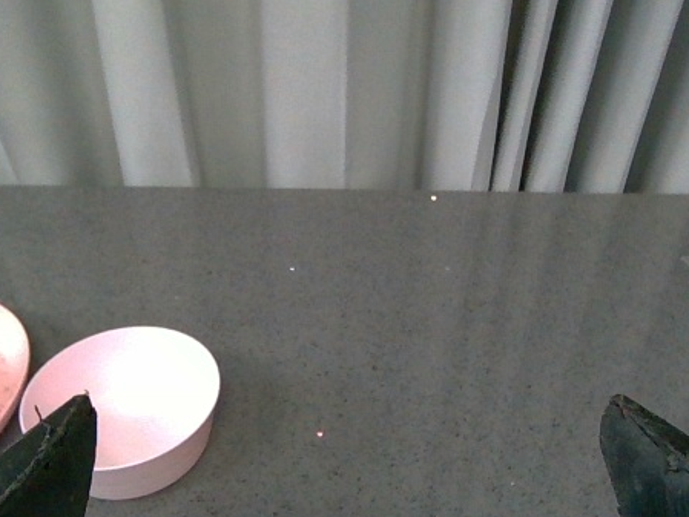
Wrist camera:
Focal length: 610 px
Question: From where this photo was taken, how far away is the pale curtain at [315, 40] (millimeters)? Answer in a sentence.
Answer: I'd say 627 mm.

Question: Which is the closer of the two, point [207, 109] or point [77, 298]? Tell me briefly.
Answer: Going with point [77, 298].

Question: distance from camera to point [382, 316] (millimeters)? Tell me briefly.
Answer: Somewhere near 517 mm.

Question: Between point [580, 390] and point [77, 298], what's the distance (millimeters)? Answer in a sentence.
Answer: The distance is about 416 mm.

Question: Does point [580, 390] lie farther from the camera than point [200, 445]? Yes or no?
Answer: Yes.

Question: Length of the straight line joining point [28, 361] and the pale curtain at [315, 40] (millimeters)? Tell me briefly.
Answer: roughly 411 mm

Question: How far back is point [608, 181] relative to point [28, 361], as seen by the camera (millimeters)? Tell me briefly.
Answer: Around 292 mm, I think.

